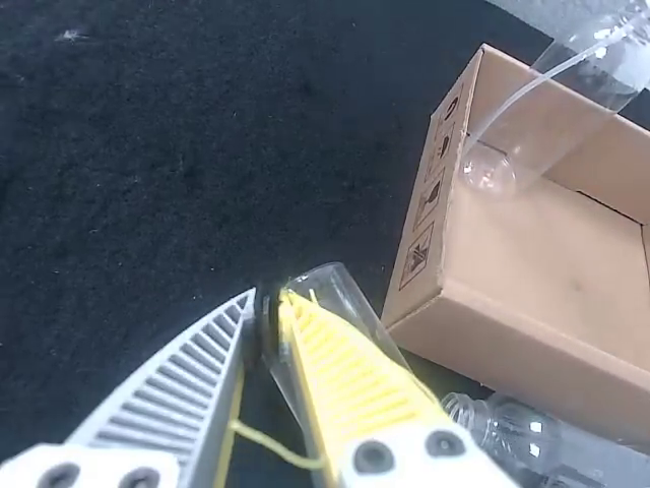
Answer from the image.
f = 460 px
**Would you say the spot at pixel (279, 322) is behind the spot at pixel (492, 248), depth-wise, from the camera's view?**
no

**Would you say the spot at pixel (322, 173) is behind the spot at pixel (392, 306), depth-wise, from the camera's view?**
yes

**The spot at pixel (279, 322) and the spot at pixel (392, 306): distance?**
83 millimetres

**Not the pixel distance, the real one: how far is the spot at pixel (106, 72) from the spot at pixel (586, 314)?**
278 millimetres

